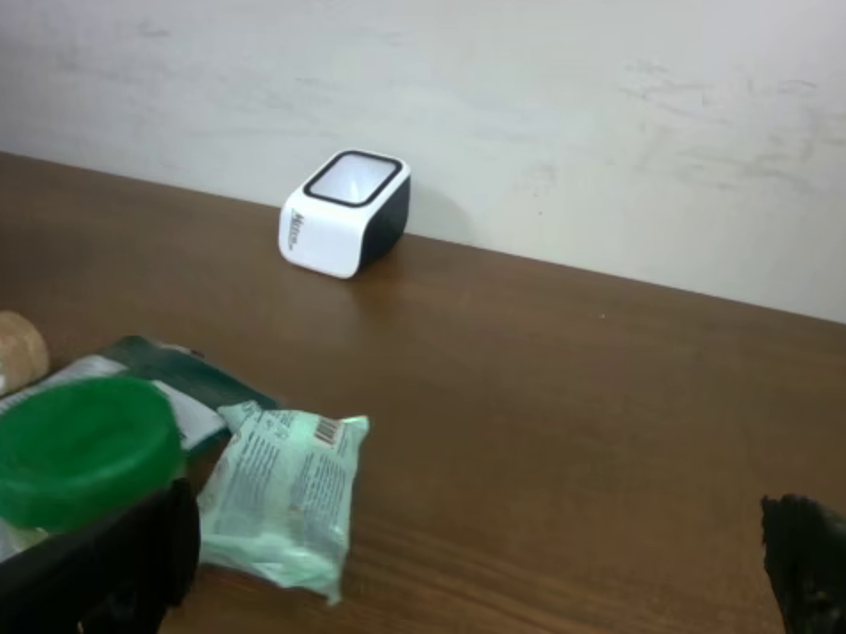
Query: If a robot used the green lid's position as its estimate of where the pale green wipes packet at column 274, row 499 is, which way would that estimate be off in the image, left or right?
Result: left
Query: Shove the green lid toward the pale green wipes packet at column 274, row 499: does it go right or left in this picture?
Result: right
